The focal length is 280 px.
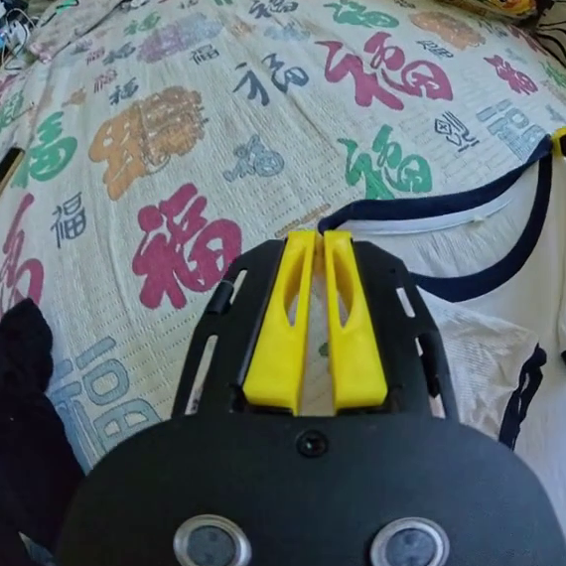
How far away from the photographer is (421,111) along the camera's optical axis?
332mm

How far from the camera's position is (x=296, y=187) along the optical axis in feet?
1.047

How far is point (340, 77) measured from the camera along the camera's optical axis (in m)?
0.357

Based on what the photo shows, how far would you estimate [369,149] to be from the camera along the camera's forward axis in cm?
32.0

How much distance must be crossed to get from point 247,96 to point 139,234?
257mm

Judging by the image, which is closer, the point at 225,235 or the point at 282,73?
the point at 225,235

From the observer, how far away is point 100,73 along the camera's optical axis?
1.433 feet

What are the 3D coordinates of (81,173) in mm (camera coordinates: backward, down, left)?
(-364, -155, 331)

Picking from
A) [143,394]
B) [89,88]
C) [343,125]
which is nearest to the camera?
[143,394]

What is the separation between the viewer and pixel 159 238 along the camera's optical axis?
0.321 meters

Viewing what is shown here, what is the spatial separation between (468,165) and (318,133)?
21.9cm

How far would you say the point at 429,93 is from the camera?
0.341 meters

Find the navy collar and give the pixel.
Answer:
[476,284]

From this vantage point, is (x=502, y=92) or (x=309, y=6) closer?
(x=502, y=92)

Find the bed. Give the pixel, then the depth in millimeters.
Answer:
(177,116), 367 millimeters

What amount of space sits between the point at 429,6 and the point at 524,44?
0.332 meters

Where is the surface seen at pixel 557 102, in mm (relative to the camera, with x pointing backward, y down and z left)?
(-340, -385, -636)

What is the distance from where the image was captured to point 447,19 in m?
0.422

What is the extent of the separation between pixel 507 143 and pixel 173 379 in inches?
22.62
